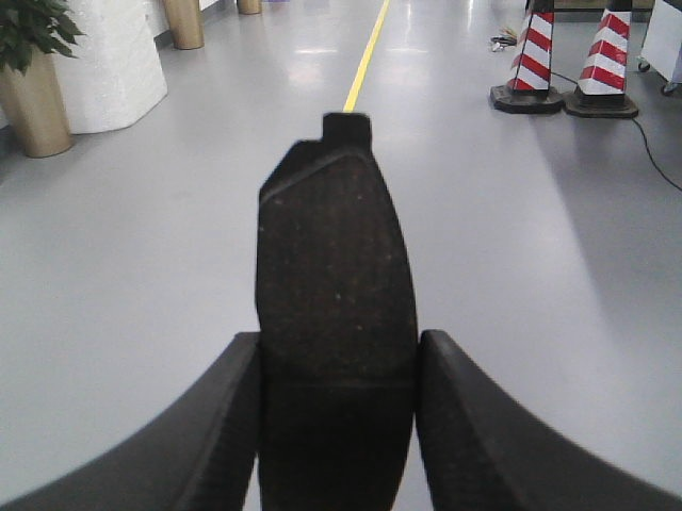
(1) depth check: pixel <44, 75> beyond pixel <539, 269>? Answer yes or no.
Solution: yes
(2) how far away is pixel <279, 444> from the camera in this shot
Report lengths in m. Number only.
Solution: 0.15
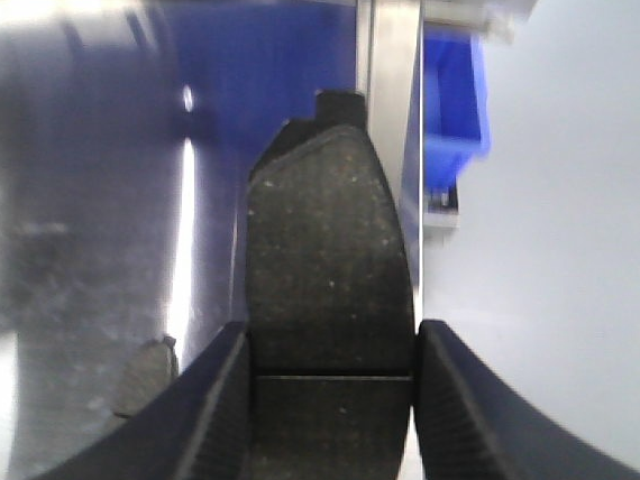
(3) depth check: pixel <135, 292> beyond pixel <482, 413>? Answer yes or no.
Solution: yes
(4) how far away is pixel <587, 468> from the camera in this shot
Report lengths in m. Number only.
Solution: 0.07
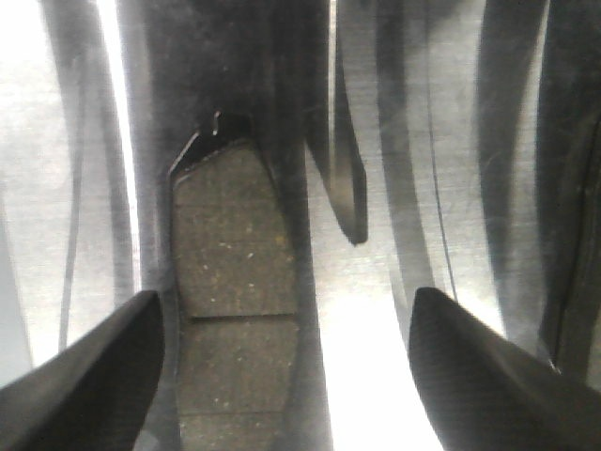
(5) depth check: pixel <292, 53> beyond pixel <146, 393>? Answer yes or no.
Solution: yes
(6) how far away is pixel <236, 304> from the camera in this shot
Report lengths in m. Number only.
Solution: 0.14
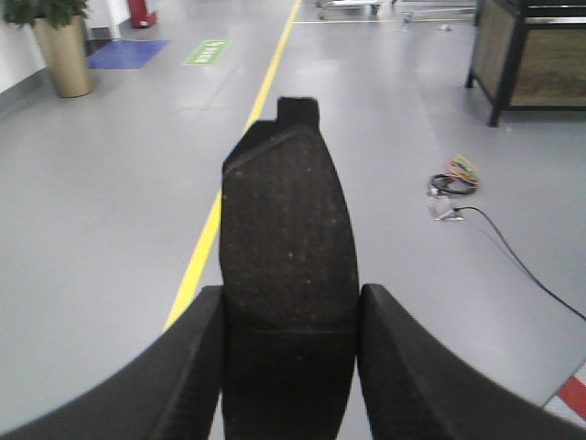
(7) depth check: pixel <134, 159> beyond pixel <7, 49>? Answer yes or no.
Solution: no
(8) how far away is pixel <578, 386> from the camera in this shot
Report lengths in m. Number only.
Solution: 0.83
